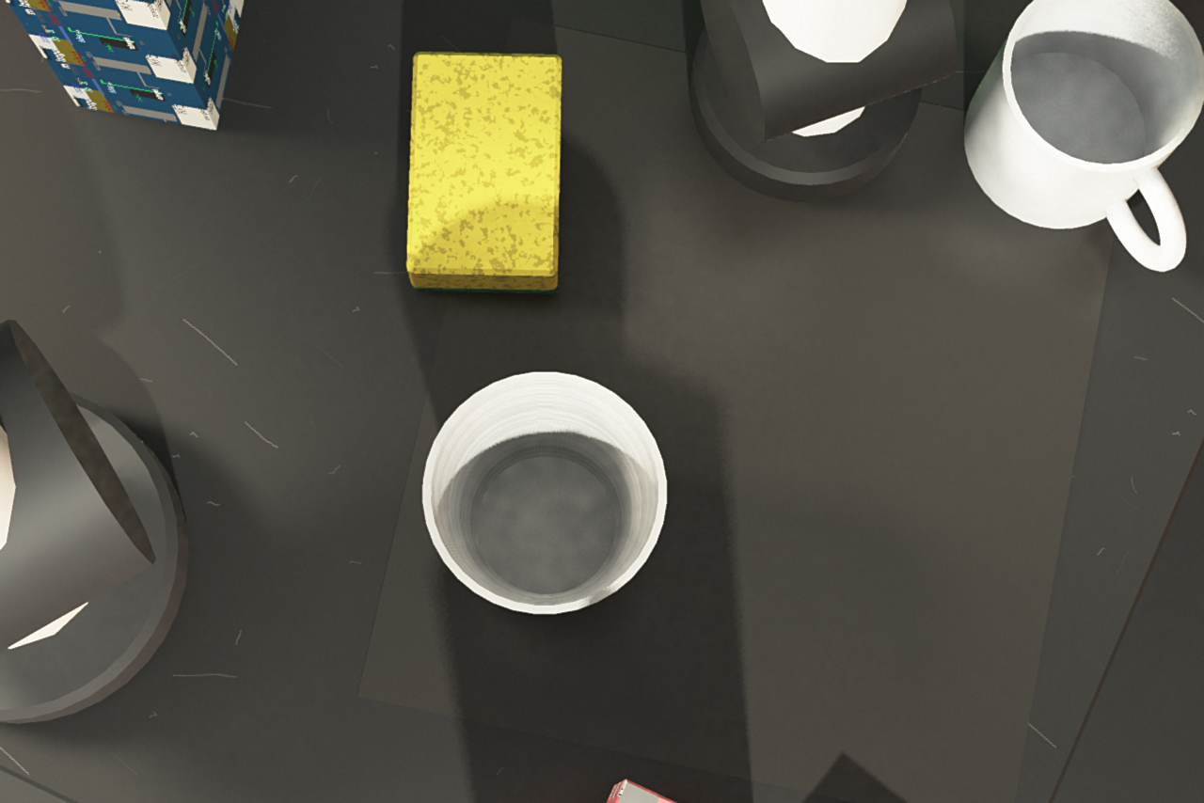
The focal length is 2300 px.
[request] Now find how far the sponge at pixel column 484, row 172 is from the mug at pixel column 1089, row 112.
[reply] 10.3 in.
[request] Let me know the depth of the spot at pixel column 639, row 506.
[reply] 35.2 in.
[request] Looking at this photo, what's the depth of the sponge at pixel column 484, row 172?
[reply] 37.1 in.
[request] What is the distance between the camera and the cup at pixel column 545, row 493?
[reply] 37.5 in.
